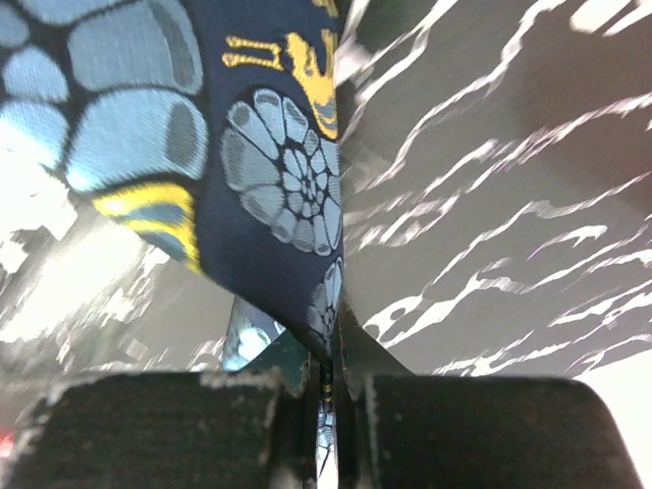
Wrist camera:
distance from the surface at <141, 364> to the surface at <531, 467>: 186 mm
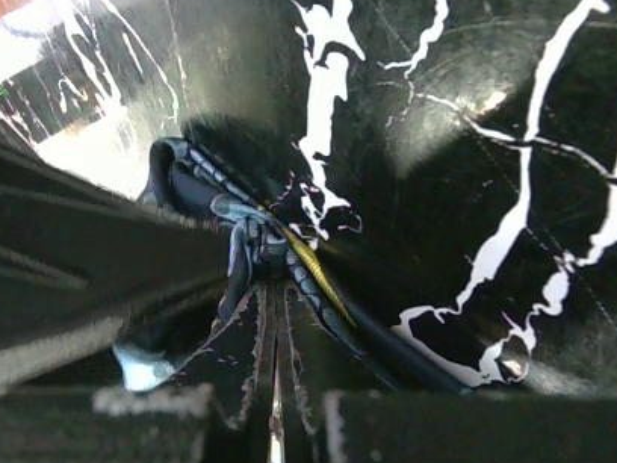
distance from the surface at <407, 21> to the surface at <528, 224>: 30 mm
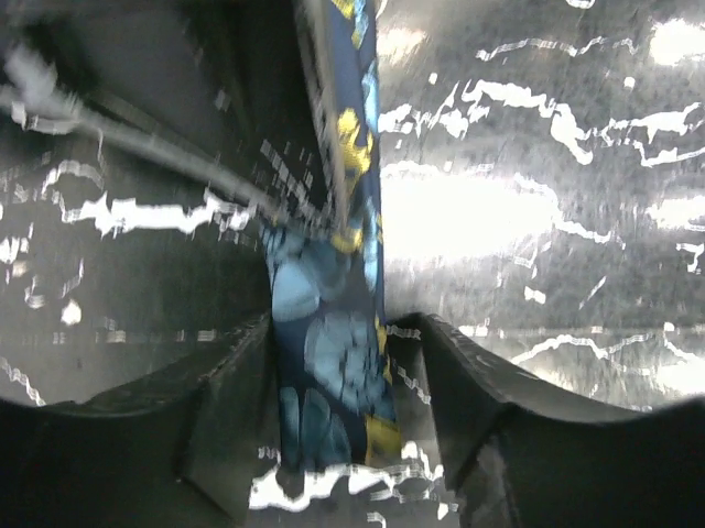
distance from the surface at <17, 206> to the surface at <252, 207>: 81 mm
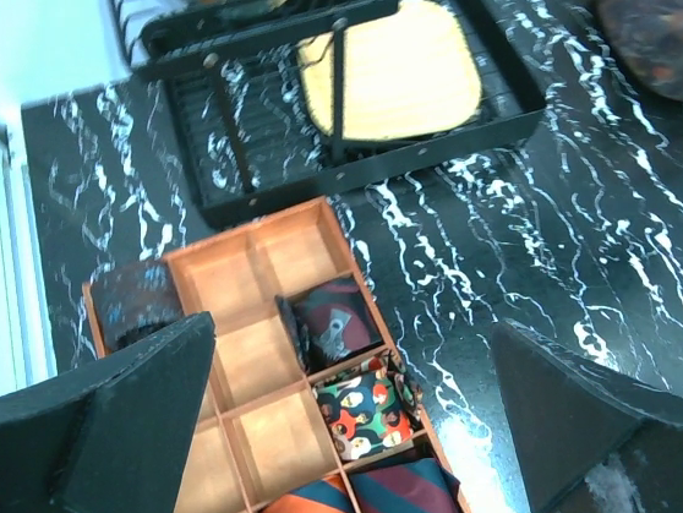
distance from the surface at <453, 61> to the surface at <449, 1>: 153 mm
